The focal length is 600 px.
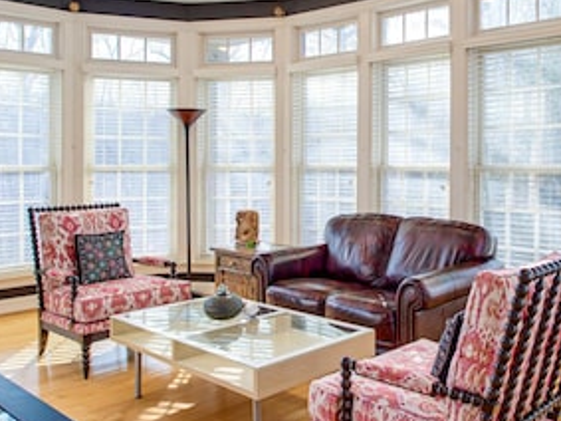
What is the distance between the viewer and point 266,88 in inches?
238

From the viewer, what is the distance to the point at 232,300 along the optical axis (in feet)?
12.4

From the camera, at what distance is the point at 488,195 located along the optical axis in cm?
437

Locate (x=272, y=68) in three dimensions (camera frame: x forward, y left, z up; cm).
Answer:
(594, 5, 139)

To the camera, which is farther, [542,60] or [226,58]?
[226,58]

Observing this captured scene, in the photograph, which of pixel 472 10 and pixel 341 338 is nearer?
pixel 341 338

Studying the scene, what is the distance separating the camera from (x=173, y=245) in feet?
21.3

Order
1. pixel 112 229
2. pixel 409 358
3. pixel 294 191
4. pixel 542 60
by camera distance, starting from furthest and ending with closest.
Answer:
pixel 294 191 > pixel 112 229 > pixel 542 60 > pixel 409 358

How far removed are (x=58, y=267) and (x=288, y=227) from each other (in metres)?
2.07

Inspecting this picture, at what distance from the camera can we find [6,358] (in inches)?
185

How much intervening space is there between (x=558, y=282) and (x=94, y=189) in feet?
16.8

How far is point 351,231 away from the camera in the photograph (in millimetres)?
4798

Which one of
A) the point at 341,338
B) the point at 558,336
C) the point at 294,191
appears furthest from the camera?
the point at 294,191

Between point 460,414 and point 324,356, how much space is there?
121cm

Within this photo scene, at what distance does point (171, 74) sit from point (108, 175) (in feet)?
3.79

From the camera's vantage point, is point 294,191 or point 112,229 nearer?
point 112,229

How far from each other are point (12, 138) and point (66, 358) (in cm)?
231

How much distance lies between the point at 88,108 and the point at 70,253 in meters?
2.02

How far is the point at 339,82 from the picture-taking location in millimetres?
5447

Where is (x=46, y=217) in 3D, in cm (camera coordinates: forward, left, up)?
(467, 157, -2)

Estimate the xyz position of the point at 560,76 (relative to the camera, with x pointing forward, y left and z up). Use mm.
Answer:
(3833, -1923, 921)

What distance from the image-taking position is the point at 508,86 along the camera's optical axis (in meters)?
4.16

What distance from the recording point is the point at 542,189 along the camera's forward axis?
4012 millimetres
